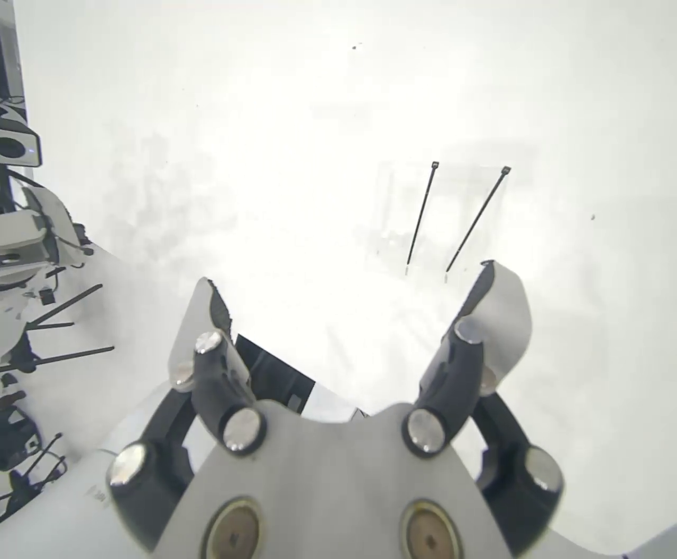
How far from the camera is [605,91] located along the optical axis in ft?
0.544

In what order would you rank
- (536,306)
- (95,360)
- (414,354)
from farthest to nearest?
(95,360) > (414,354) > (536,306)

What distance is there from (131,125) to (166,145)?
0.229 ft

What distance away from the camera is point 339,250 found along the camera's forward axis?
0.862ft

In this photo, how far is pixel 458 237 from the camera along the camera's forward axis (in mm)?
220

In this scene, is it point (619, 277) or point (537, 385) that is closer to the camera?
point (619, 277)

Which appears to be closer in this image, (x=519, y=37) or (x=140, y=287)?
(x=519, y=37)

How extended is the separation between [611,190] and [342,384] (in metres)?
0.310

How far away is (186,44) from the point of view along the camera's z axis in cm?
27.0

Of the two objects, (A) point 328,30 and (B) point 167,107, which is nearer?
(A) point 328,30

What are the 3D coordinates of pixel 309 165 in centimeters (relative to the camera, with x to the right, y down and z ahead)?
(-3.5, -10.8, 25.4)

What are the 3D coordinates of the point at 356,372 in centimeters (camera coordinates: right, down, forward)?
(1.8, 12.8, 28.7)

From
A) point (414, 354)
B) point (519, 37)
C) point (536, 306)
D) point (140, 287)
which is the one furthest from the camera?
point (140, 287)

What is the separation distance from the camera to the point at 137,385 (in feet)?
6.302

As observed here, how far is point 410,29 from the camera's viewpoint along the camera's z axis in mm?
197

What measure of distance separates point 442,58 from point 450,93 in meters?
0.027

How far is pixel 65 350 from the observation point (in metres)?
2.155

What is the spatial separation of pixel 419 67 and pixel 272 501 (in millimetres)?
277

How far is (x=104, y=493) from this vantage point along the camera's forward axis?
316 millimetres

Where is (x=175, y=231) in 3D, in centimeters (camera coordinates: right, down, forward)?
(-24.5, -5.2, 34.6)

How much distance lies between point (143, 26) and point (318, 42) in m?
0.241

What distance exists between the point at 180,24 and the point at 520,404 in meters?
0.545

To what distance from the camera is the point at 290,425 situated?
0.061 m
